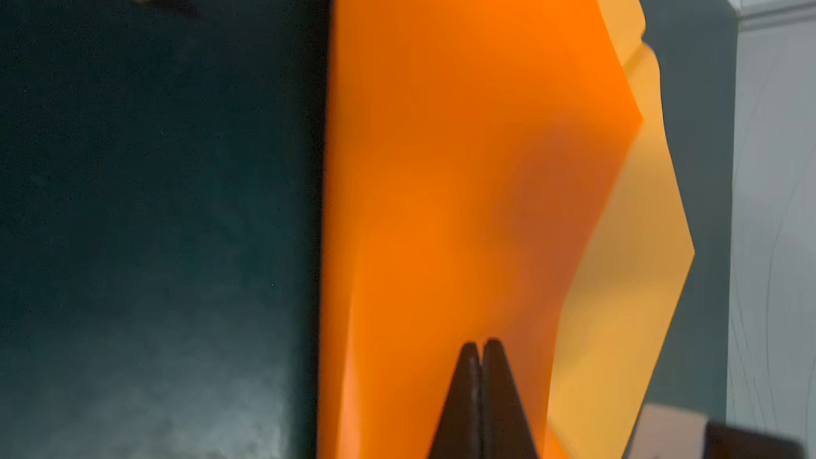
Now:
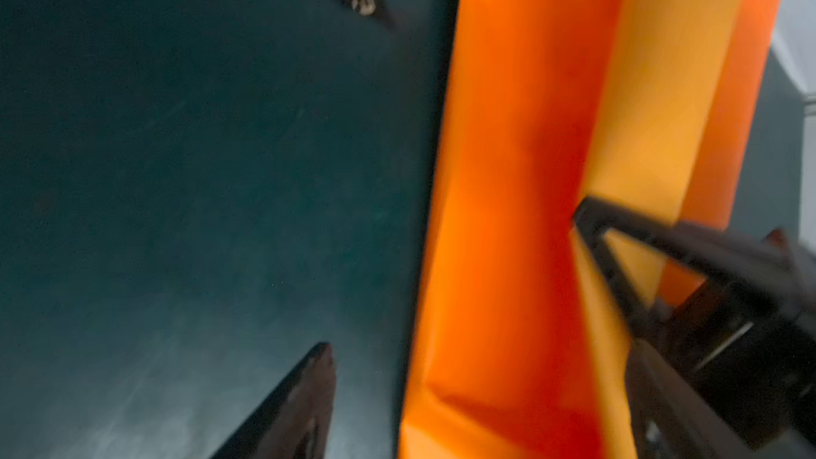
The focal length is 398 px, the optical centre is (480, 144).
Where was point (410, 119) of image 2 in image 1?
[251, 145]
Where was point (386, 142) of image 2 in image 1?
[213, 188]
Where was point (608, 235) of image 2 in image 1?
moved
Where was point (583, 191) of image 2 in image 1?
moved
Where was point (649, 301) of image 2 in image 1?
moved
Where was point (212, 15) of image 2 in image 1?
out of view
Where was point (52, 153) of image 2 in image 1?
out of view
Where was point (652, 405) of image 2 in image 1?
on the gripper
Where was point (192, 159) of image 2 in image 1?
out of view
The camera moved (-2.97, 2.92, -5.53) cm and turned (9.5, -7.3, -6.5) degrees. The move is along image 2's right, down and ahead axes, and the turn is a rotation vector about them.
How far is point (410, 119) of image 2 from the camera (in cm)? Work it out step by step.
In image 1: (251, 145)
Lens distortion: small
Without the rotation = (251, 145) rotated by (-9.5, 7.3, 6.5) degrees = (310, 187)
Disparity in x = 310 - 410 = -100 px
Pixels from centre = 310 - 480 = -170 px
Depth = (focal length * move right - pixels from centre * move ahead) / disparity = (398 * (-2.97) - (-170) * (-5.53)) / (-100) = (-1182.06 - 940.1) / (-100) = -2122.16 / (-100) = 21.2 cm
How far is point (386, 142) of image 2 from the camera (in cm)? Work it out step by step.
In image 1: (213, 188)
Lens distortion: small
Without the rotation = (213, 188) rotated by (-9.5, 7.3, 6.5) degrees = (269, 224)
Disparity in x = 269 - 386 = -117 px
Pixels from centre = 269 - 480 = -211 px
Depth = (focal length * move right - pixels from centre * move ahead) / disparity = (398 * (-2.97) - (-211) * (-5.53)) / (-117) = (-1182.06 - 1166.83) / (-117) = -2348.89 / (-117) = 20.1 cm
